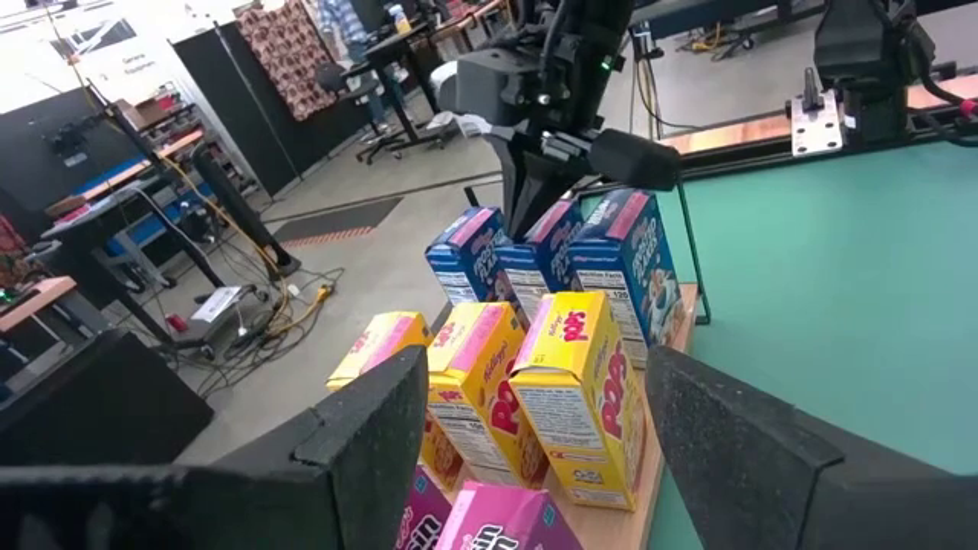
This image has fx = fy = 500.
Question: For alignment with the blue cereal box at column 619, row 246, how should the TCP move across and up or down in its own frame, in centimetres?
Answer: 7.2 cm right and 3.5 cm down

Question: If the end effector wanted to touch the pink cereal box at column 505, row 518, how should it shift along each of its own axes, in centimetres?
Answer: 0.6 cm left, 10.0 cm down and 5.5 cm forward

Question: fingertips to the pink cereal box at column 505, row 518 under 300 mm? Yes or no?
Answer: yes

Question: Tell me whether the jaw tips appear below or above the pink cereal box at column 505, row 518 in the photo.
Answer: above

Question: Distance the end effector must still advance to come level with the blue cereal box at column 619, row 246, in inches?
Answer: 8.5 in

